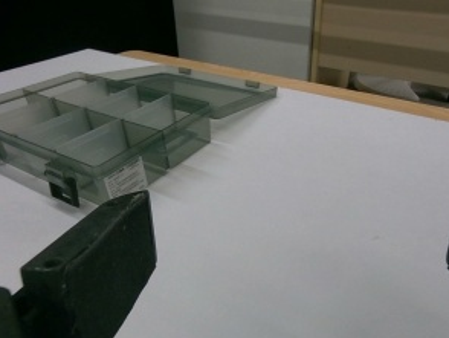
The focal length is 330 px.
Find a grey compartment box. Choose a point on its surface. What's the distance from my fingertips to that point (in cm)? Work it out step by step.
Where the fingertips would meet: pixel (299, 202), depth ≈ 11.2 cm
Grey compartment box: pixel (96, 132), depth ≈ 26.6 cm
Ahead = object depth - fingertip depth = 26.6 - 11.2 = 15.4 cm
Right of the fingertips ≈ -15.0 cm
Down from the fingertips ≈ -4.7 cm
Straight-line distance = √(ahead² + right² + down²) = √(15.4² + (-15.0)² + (-4.7)²) = 22.0 cm
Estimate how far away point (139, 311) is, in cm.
18.1
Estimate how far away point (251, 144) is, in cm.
33.0
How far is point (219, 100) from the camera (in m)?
0.416
